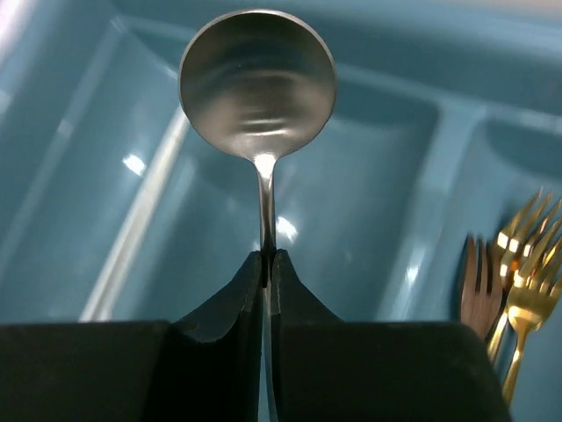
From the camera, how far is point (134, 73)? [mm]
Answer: 254
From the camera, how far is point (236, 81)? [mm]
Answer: 112
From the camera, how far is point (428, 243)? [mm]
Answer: 152
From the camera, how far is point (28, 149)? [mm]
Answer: 214
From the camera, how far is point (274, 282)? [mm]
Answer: 106
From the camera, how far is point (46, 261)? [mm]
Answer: 239
